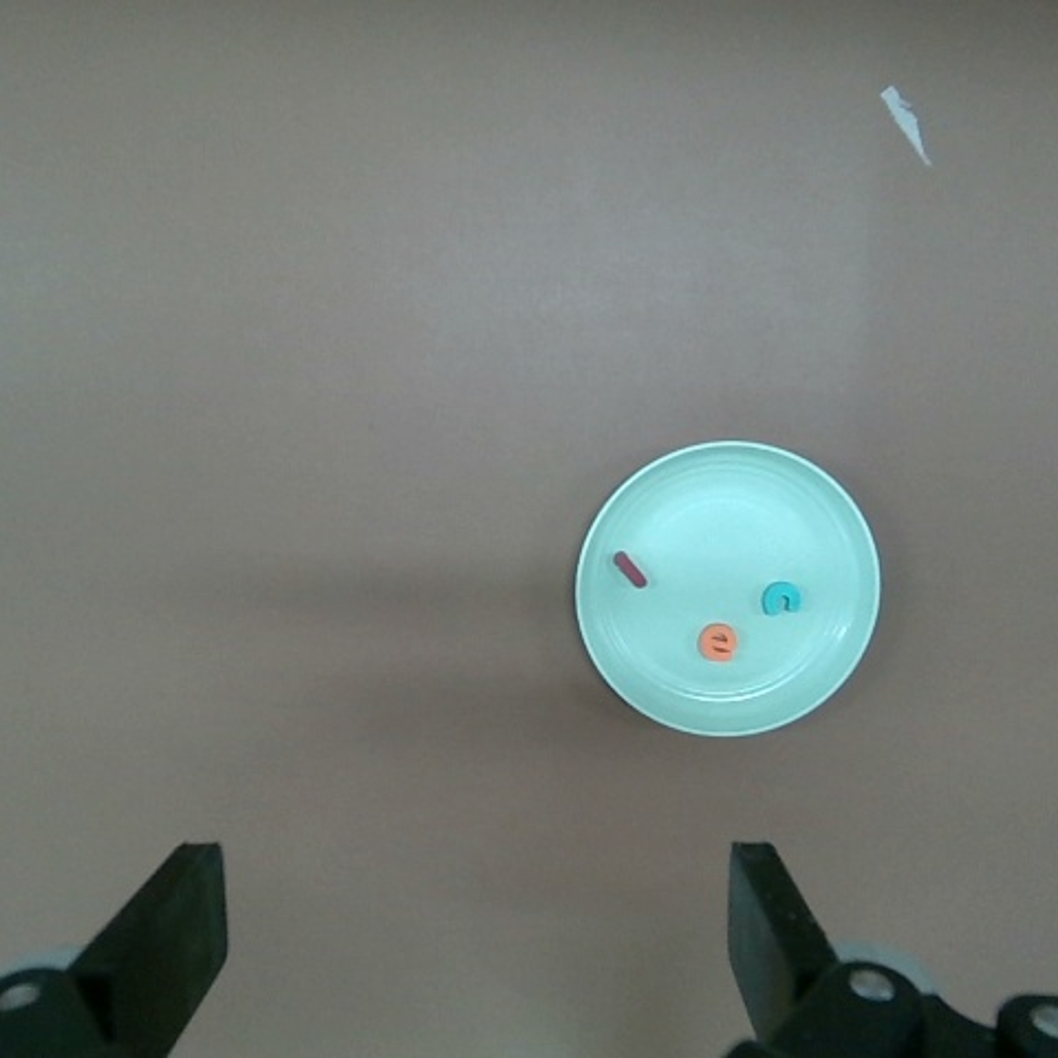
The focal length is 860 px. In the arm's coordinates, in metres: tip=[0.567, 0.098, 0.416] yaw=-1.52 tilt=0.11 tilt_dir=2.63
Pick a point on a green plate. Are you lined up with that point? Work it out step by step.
Green plate: pixel (748, 503)
Spot straight below the gripper: (554, 518)
Offset right in the picture ≈ 0.131 m
Offset up in the picture ≈ 0.007 m
Picture right, in the arm's axes = (cos(yaw), sin(yaw)) = (cos(-1.52), sin(-1.52)) = (0.051, -0.999)
Picture up, in the arm's axes = (-sin(yaw), cos(yaw)) = (0.999, 0.051)
Move = offset right · picture right + offset up · picture up = 0.131 · (0.051, -0.999) + 0.007 · (0.999, 0.051) = (0.014, -0.131) m
Target = tip + move = (0.567, 0.098) + (0.014, -0.131) = (0.581, -0.033) m
Distance to move = √(0.014² + (-0.131)²) = 0.132 m
Lined up (within 0.02 m)? 0.132 ≥ 0.02, so no
